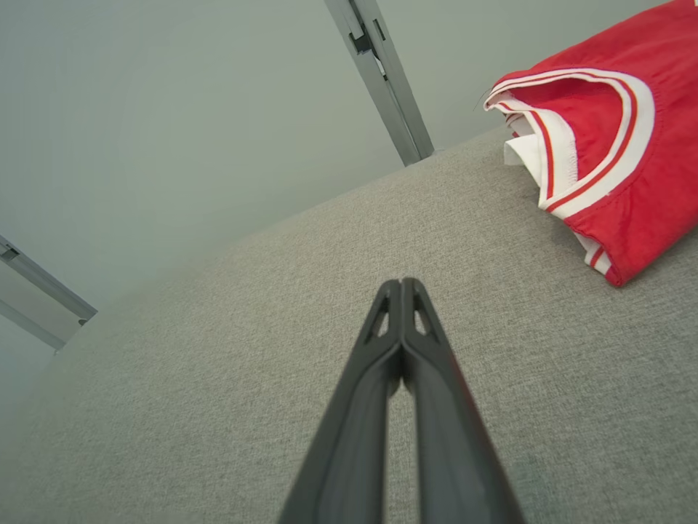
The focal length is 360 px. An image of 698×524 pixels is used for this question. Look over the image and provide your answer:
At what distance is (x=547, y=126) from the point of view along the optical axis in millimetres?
217

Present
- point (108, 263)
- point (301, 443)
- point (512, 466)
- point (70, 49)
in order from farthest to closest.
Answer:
point (108, 263) > point (70, 49) > point (301, 443) > point (512, 466)

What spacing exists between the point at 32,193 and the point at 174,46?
434mm

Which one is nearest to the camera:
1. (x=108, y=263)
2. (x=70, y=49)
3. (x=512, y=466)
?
(x=512, y=466)

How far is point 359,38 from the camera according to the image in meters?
0.56

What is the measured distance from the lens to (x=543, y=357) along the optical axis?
0.531ft

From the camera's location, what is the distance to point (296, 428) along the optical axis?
0.20 meters

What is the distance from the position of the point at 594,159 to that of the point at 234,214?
0.67 m

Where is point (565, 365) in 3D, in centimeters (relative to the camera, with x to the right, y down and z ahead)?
(10.0, 4.8, 15.5)

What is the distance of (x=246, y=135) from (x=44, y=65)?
0.33m

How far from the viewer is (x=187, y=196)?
2.397 feet

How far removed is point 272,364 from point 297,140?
495 millimetres

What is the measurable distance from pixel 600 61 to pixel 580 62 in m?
0.01

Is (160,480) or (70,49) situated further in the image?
(70,49)

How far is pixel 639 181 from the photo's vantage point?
0.17 metres

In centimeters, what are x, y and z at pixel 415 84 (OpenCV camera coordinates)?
(11.2, -29.8, 58.6)

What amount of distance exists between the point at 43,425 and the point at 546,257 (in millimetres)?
482

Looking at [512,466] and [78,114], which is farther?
[78,114]

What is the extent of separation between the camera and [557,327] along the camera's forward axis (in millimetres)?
168

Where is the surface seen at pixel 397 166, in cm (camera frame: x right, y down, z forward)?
(9.2, -17.9, 66.3)

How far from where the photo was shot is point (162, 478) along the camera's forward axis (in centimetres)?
23.1

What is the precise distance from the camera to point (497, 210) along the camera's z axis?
252 millimetres

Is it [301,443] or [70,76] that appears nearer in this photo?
[301,443]
